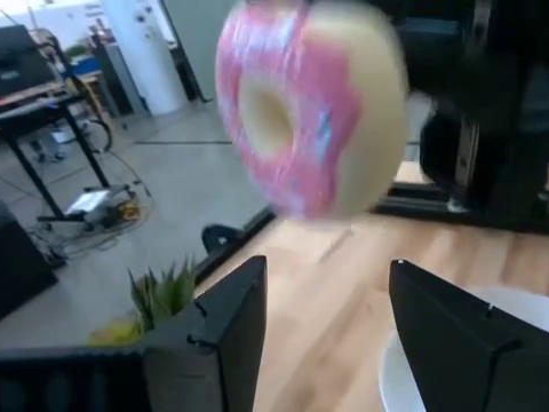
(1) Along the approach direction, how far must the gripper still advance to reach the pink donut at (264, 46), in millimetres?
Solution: 31 millimetres
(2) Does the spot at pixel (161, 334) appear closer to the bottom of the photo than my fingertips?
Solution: yes
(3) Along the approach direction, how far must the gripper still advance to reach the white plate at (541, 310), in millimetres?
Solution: 225 millimetres
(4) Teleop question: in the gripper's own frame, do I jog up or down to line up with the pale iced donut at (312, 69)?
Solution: up
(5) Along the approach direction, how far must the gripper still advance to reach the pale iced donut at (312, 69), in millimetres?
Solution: 16 millimetres
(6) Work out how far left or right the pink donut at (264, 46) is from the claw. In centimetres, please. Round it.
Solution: 2 centimetres left
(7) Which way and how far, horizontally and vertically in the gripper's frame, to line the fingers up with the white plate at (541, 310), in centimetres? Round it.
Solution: 24 centimetres right, 17 centimetres down
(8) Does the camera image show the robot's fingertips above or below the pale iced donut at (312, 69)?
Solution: below
